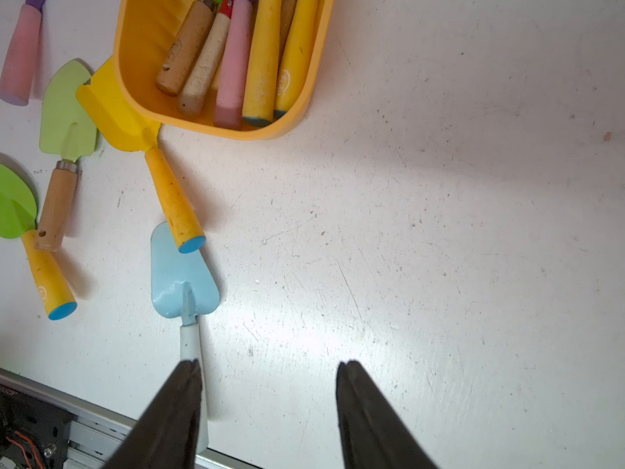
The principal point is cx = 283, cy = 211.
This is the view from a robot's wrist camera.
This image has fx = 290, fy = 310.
Q: Report the 3D vector pointing from the gripper's fingertips to the shovel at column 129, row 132. Axes: x right, y down, z forward. Units: millimeters.
A: (-152, -128, 212)
Q: Relative to the camera, where is the yellow handle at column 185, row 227? Axes are x right, y down, z forward; units are millimeters.
A: (-77, 13, 254)
